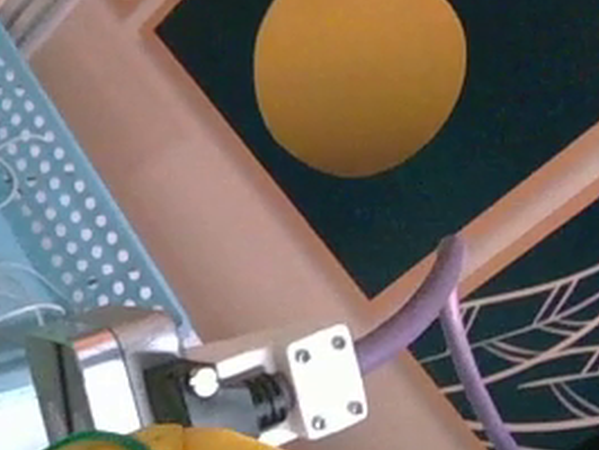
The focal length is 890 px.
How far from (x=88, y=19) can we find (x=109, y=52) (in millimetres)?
40

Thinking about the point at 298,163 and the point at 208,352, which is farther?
the point at 298,163

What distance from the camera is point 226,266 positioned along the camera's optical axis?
79.7 cm

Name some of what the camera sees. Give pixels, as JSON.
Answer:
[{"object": "thin green wire", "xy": [120, 442]}]

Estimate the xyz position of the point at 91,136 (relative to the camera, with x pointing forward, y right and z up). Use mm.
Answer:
(832, -199, 85)

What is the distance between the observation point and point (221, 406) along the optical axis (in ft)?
0.577

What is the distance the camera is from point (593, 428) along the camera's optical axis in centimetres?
70.9

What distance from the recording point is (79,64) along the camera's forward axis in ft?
2.716

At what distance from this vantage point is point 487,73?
0.703 m

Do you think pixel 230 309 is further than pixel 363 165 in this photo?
Yes

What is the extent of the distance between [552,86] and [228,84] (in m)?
0.265

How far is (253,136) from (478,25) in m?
0.207

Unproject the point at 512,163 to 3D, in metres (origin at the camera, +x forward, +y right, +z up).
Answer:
(0.705, 0.158, 0.049)

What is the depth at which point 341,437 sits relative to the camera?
0.767 metres

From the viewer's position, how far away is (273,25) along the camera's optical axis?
0.758m

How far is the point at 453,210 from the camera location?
0.726m

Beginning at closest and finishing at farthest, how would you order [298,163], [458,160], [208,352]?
[208,352], [458,160], [298,163]

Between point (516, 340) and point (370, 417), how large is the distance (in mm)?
133
